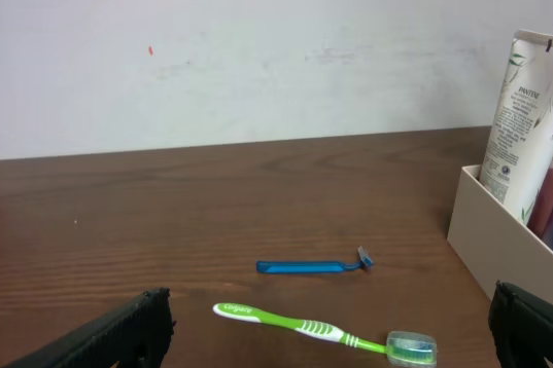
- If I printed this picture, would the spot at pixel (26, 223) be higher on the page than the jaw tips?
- Yes
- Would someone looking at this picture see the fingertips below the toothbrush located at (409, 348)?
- No
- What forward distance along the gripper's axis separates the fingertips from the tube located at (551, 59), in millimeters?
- Around 179 millimeters
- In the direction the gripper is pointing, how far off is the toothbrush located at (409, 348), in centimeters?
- Around 9.8 centimeters
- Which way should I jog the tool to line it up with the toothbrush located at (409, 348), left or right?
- Right
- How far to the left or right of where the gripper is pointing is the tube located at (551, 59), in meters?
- Right: 0.161 meters
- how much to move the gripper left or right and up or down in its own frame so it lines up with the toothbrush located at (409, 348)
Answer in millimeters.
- Right: 64 millimeters and down: 146 millimeters
